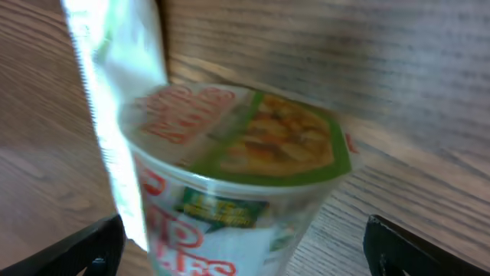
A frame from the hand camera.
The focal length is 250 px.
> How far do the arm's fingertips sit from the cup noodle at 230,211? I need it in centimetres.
2.4 centimetres in a straight line.
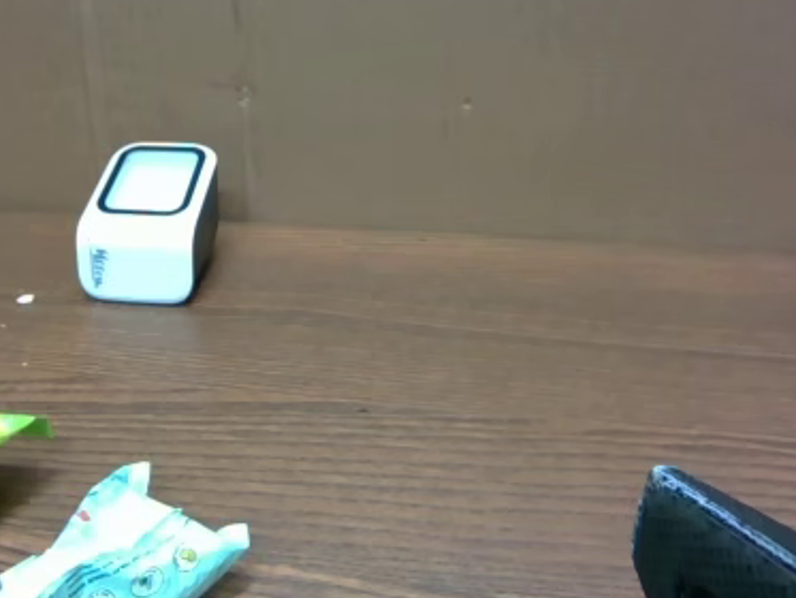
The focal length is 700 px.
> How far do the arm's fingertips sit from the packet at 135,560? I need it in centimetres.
19.6 centimetres in a straight line.
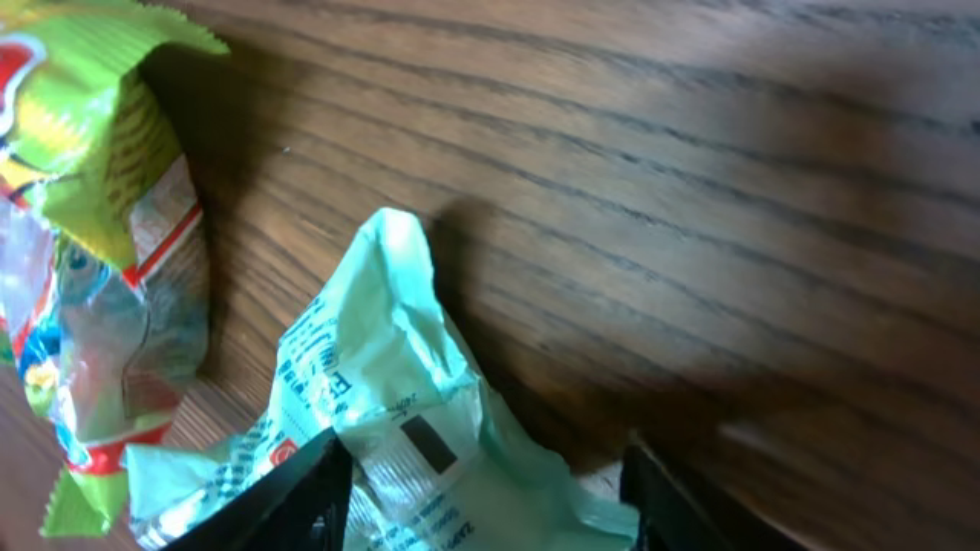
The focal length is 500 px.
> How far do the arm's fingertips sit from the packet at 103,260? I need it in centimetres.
10.3 centimetres in a straight line.
